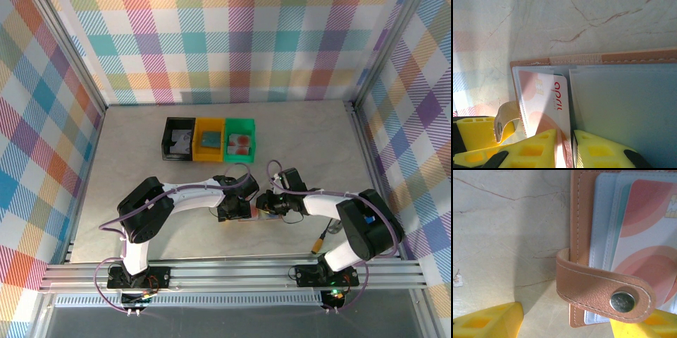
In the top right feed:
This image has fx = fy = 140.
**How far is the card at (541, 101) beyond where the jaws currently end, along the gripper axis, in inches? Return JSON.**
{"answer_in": 0.7}

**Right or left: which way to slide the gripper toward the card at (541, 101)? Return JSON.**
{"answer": "left"}

